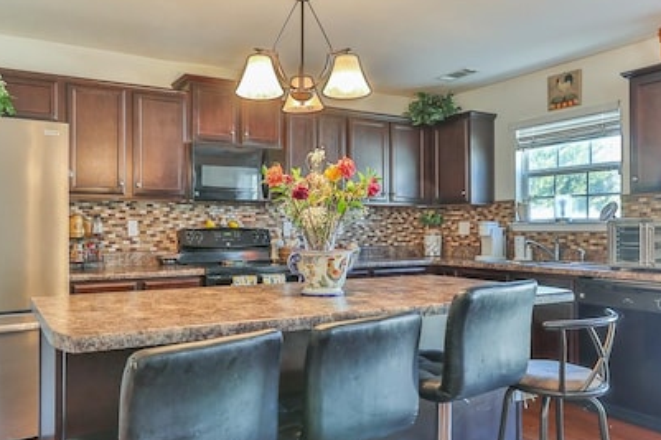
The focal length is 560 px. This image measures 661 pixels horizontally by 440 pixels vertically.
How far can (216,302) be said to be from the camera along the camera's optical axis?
195 cm

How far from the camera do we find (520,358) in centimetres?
193

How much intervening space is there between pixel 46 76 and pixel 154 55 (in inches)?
34.1

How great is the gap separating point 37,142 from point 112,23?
0.95 metres

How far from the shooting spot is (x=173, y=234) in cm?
434

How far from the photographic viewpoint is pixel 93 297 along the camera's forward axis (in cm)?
207

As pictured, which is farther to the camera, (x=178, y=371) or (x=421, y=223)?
(x=421, y=223)

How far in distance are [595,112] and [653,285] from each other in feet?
5.02

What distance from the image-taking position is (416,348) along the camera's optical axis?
5.32 feet

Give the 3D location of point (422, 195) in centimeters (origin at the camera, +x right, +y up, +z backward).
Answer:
(87, 23, -536)

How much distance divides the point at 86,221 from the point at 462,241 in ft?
10.9

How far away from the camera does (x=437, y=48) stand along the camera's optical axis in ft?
13.5

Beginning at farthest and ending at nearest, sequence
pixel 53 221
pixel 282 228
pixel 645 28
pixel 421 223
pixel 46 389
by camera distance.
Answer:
pixel 421 223 → pixel 282 228 → pixel 645 28 → pixel 53 221 → pixel 46 389

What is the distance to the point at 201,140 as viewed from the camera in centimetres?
412

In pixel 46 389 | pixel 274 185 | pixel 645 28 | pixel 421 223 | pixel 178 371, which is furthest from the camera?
pixel 421 223

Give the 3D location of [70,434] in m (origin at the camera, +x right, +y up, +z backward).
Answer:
(-0.75, -0.61, -1.57)

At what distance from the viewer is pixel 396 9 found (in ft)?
11.1

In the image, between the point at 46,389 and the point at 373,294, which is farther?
the point at 373,294

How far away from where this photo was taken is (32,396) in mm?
3069

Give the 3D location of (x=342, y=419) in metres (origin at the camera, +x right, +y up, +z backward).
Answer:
(0.03, -0.52, -1.46)

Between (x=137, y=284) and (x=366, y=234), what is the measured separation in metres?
2.51

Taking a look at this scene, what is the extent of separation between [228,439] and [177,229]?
3.26 metres
